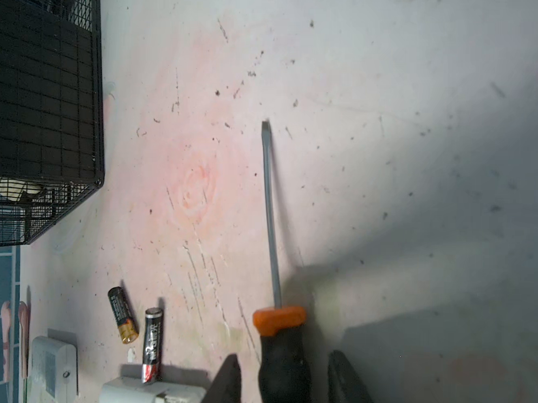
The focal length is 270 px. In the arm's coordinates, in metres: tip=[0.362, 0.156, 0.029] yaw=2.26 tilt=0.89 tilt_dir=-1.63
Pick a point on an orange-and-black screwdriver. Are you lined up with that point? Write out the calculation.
Orange-and-black screwdriver: pixel (279, 369)
Spot straight below the gripper: (278, 368)
Error right in the picture ≈ 0.001 m
Error up in the picture ≈ 0.001 m
Picture right, in the arm's axes = (cos(yaw), sin(yaw)) = (cos(2.26), sin(2.26)) = (-0.636, 0.772)
Picture up, in the arm's axes = (-sin(yaw), cos(yaw)) = (-0.772, -0.636)
Move = error right × picture right + error up × picture up = 0.001 × (-0.636, 0.772) + 0.001 × (-0.772, -0.636) = (-0.001, 0.000) m
New position = tip + move = (0.362, 0.156) + (-0.001, 0.000) = (0.361, 0.156) m
Length of the move = √((-0.001)² + 0.000²) = 0.001 m
Lined up (within 0.02 m)? 0.001 < 0.02, so yes
